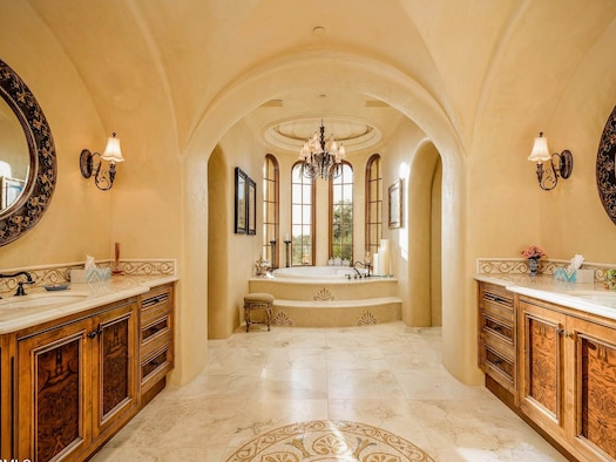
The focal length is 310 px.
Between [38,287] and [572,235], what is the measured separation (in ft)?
13.0

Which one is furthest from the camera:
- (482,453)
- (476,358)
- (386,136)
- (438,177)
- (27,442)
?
(386,136)

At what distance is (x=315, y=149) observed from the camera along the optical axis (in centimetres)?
480

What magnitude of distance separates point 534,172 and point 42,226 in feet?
13.0

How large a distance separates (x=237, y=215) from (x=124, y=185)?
173 centimetres

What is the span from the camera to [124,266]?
290cm

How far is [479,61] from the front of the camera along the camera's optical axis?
2463mm

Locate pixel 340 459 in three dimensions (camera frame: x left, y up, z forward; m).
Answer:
(-0.20, -1.34, 1.78)

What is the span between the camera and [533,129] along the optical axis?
267 centimetres

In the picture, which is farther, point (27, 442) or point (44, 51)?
point (44, 51)

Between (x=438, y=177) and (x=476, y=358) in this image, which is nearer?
(x=476, y=358)

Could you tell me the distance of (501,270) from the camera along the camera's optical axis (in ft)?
9.00

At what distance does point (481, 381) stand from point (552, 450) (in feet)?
2.87

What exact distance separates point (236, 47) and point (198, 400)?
9.55 feet

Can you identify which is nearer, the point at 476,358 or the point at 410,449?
the point at 410,449

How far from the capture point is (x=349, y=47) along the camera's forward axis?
2817mm

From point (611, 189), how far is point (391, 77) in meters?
1.94

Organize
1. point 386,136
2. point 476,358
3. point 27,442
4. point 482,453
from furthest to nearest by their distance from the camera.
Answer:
point 386,136 > point 476,358 > point 482,453 > point 27,442

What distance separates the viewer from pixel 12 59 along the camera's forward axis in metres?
2.06

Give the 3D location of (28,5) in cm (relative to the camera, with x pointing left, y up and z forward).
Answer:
(183, 149, 216)

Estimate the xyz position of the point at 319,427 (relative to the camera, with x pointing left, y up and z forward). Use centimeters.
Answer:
(-9, -136, 211)

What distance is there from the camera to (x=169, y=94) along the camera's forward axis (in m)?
2.72

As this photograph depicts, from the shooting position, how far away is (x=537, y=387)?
1922mm
